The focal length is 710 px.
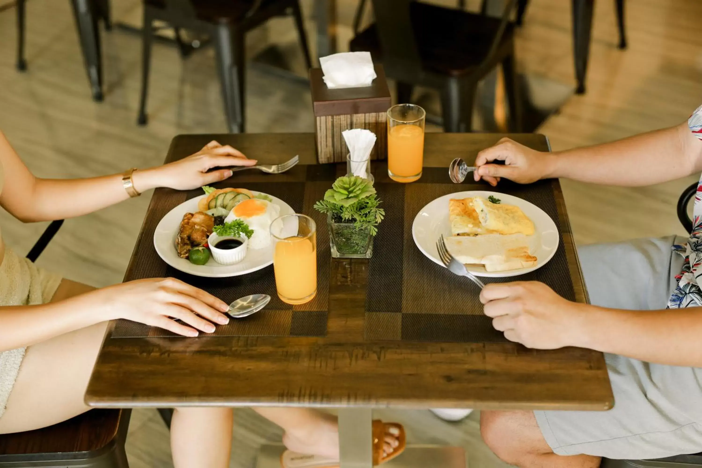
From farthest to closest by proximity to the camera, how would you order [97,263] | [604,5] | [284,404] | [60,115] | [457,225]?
[604,5] > [60,115] > [97,263] > [457,225] > [284,404]

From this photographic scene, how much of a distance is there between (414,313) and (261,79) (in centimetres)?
264

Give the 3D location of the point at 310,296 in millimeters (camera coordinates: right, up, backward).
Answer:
(-71, -110, -1243)

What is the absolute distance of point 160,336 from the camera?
1.19m

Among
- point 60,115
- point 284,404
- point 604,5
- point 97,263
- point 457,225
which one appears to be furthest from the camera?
point 604,5

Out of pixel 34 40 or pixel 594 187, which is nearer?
pixel 594 187

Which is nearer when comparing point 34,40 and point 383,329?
point 383,329

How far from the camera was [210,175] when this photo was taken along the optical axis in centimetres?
152

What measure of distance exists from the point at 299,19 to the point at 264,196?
2.01 meters

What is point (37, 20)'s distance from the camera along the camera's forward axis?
163 inches

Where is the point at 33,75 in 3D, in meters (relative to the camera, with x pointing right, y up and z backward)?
(-1.65, 0.82, -3.69)

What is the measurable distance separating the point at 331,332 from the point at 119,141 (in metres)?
2.35

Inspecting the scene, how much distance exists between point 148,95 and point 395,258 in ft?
8.39

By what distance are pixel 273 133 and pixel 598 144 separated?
77 cm

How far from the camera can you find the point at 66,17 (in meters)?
4.18

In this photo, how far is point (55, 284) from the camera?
1.59 meters

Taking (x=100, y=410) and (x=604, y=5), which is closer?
(x=100, y=410)

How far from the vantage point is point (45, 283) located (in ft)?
5.17

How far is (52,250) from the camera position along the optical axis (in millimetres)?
2652

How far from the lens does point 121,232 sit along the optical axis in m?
2.72

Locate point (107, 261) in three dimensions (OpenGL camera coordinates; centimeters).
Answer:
(-89, -10, -259)

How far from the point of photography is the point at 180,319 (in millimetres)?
1193

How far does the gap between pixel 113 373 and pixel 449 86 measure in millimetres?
1767
